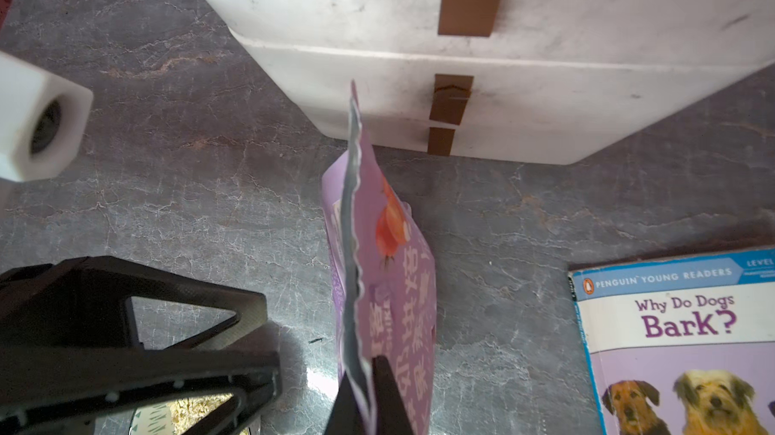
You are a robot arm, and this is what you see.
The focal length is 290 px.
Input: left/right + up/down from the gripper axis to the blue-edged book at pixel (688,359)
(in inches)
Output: Move the gripper 10.0 inches to the right and 4.4 inches down.
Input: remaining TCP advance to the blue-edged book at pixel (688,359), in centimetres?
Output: About 9.4 centimetres, forward only.
